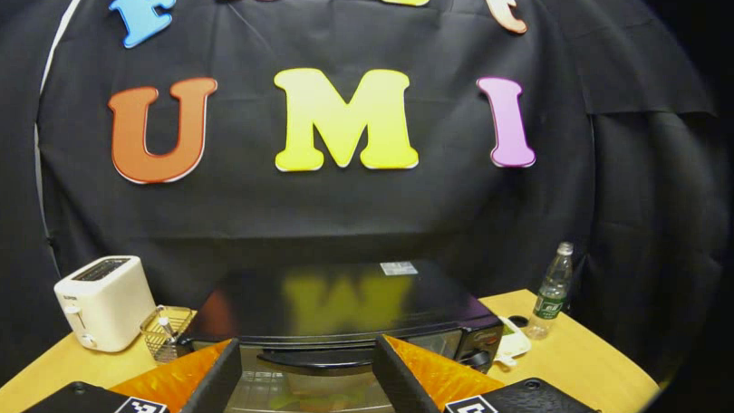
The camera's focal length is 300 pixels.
**Determine the distance from point (463, 292) to point (458, 221).
Options: 33.4 in | 16.0 in**
16.0 in

**Estimate depth: point (472, 171).
Options: 9.8 in | 16.4 in | 46.1 in | 27.5 in**
27.5 in

**Identify the one closer to the camera: point (463, 292) or point (317, 141).
Options: point (317, 141) | point (463, 292)**
point (463, 292)

**Taking 50 in as the threshold, is point (481, 129) beyond it from the camera?
Options: Yes | No**
No

**Tell me how far into the scene point (86, 281) sits, measured from the camera.
Options: 21.7 in | 11.5 in**
11.5 in

**Please estimate how far point (555, 204) lies from point (86, 281).
Options: 21.0 in | 14.1 in | 31.2 in | 46.4 in**
46.4 in

**Please tell me the depth of point (555, 204) as seen from the camera.
Options: 30.6 in | 14.5 in | 64.6 in**
30.6 in

